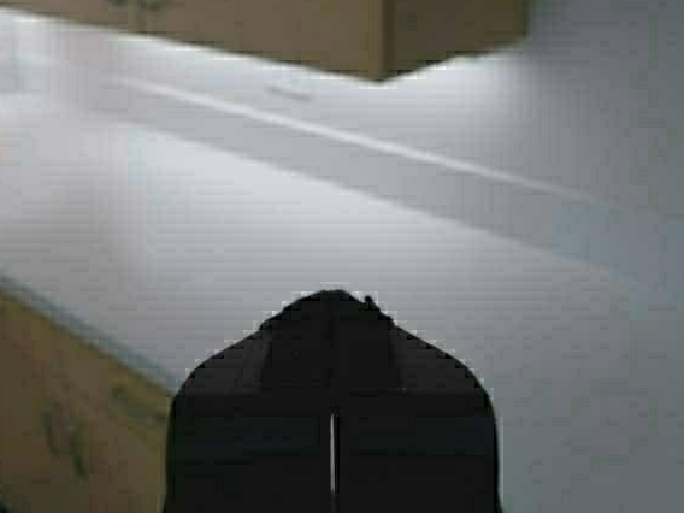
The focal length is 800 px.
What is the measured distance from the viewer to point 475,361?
3.023ft

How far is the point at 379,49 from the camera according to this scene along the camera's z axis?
34.58 inches

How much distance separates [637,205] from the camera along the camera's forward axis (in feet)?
3.558

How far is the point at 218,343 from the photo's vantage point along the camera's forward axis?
95.5 centimetres
